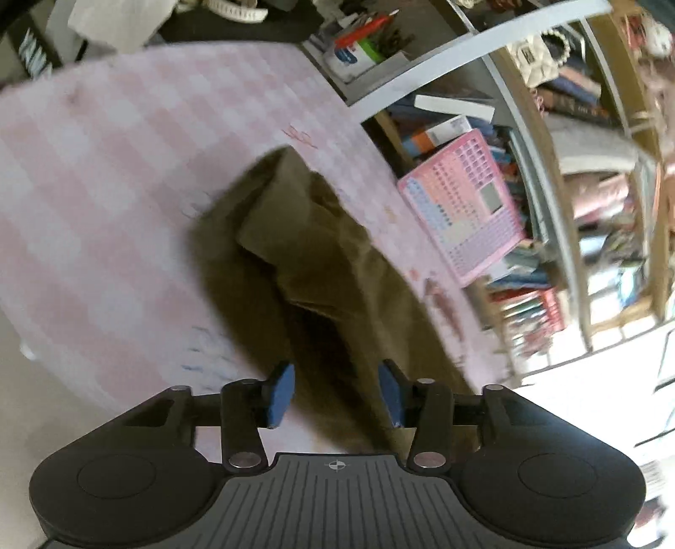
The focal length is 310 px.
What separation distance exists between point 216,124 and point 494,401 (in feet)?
0.974

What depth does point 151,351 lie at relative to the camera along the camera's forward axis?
154mm

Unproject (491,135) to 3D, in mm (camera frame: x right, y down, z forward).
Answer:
(338, -344, 576)

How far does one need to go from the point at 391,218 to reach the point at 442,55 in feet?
1.072

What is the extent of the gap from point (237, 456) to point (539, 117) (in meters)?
0.685

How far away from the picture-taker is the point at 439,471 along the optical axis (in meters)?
0.055

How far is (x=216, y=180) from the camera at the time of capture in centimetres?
23.2

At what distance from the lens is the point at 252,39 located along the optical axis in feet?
1.090

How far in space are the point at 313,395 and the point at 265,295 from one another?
87 mm

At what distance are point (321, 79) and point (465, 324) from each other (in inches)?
23.59

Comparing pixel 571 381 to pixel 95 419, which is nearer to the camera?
pixel 95 419

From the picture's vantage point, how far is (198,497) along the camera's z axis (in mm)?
46

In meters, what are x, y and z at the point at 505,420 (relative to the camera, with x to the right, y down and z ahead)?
(0.044, 0.034, 0.071)

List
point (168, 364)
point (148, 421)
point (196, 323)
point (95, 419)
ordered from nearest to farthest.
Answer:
point (148, 421)
point (95, 419)
point (168, 364)
point (196, 323)

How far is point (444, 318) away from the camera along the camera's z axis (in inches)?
22.06

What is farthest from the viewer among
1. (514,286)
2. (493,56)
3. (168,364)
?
(514,286)

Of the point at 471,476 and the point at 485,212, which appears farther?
the point at 485,212

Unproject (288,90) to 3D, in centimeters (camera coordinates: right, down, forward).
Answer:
(-7.1, -28.5, 37.9)

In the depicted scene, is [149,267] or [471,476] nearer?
[471,476]

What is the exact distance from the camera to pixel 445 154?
0.555 metres

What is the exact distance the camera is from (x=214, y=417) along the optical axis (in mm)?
88

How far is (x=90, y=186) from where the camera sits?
0.143 metres

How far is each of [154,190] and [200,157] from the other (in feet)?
0.191
